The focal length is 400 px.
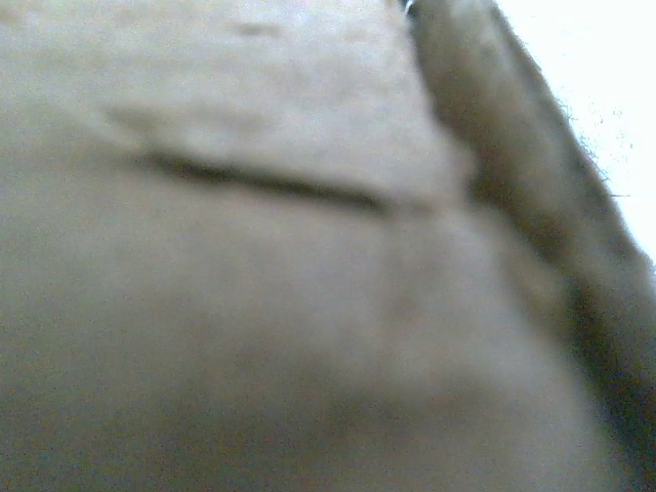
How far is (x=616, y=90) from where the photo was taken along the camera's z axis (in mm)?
185

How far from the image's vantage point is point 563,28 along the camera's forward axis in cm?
17.9

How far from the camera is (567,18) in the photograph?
0.589 ft

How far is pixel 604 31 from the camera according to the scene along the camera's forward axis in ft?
0.600

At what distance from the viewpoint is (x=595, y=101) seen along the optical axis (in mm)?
183

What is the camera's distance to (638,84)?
18.6cm

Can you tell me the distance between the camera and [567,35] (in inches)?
7.07

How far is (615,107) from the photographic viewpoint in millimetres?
185
